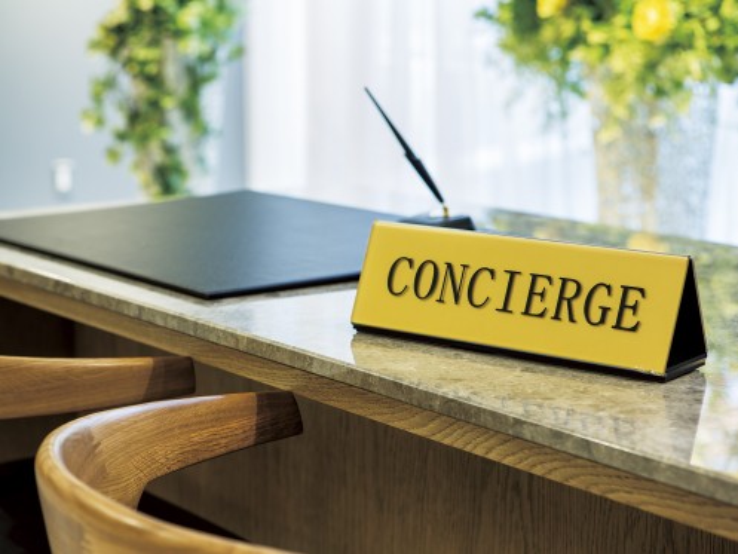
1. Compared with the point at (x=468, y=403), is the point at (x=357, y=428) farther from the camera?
Yes.
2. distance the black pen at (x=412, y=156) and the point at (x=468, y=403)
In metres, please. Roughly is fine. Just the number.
0.5
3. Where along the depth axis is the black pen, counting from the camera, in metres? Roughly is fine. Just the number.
1.8
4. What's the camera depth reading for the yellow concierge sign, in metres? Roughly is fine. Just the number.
1.4
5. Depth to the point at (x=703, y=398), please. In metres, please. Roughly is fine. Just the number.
1.4
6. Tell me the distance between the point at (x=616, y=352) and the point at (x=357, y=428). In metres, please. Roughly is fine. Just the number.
0.5
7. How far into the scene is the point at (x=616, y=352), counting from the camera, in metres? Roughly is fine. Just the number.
1.4
